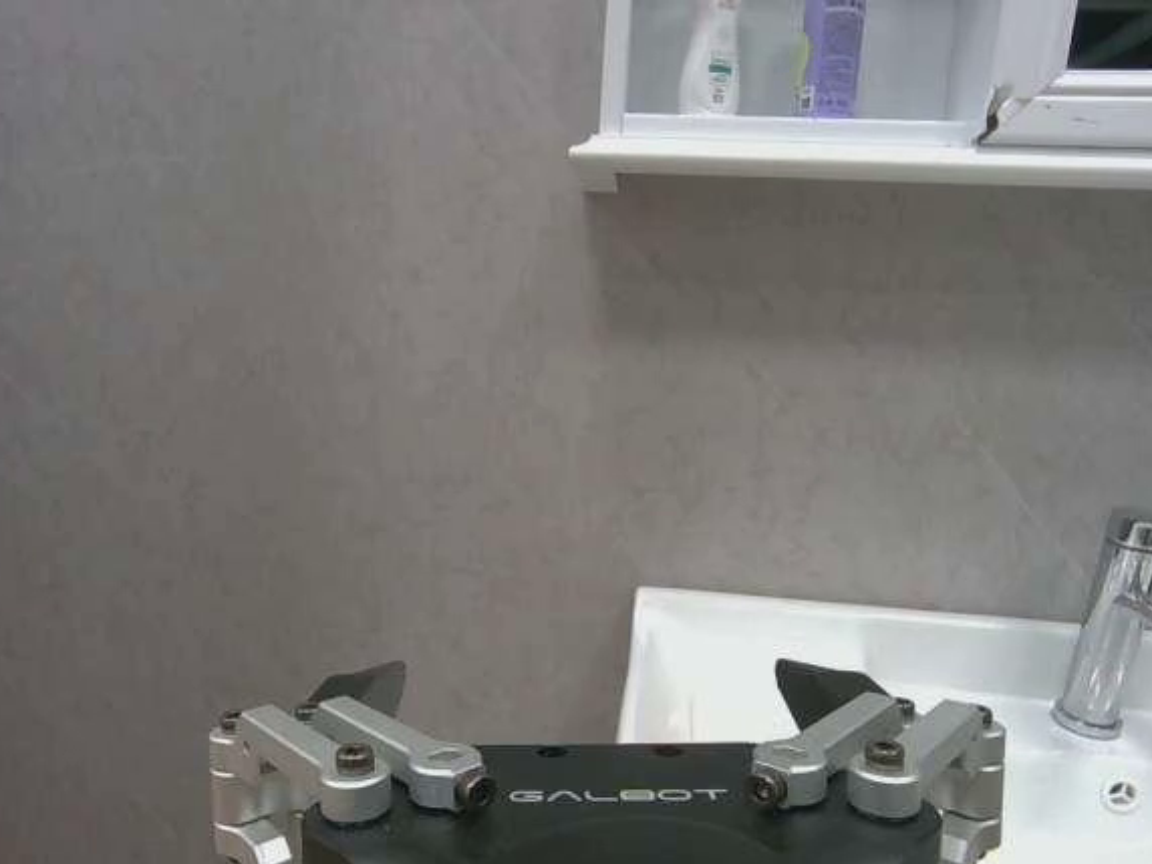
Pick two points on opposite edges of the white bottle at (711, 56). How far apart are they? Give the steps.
Real span ≈ 3.9 cm
Edges: (688, 56), (738, 57)
Span in pixels = √((738 − 688)² + (57 − 56)²) = 50 px
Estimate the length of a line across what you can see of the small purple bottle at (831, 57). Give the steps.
Real span ≈ 3.9 cm
Edges: (807, 56), (859, 60)
Span in pixels = √((859 − 807)² + (60 − 56)²) = 52 px
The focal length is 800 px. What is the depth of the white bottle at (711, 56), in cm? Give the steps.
Distance from the camera = focal length × real span ÷ span in pixels = 800 × 3.9 ÷ 50 = 62.4 cm
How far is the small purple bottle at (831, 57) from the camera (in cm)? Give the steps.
Distance from the camera = focal length × real span ÷ span in pixels = 800 × 3.9 ÷ 52 = 60.0 cm
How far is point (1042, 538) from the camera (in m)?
0.715
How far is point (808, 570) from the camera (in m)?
0.748
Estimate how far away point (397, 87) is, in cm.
70.6
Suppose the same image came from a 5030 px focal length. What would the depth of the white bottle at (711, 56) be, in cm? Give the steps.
Distance from the camera = focal length × real span ÷ span in pixels = 5030 × 3.9 ÷ 50 = 392.3 cm
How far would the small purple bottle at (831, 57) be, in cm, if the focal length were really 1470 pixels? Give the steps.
Distance from the camera = focal length × real span ÷ span in pixels = 1470 × 3.9 ÷ 52 = 110.2 cm
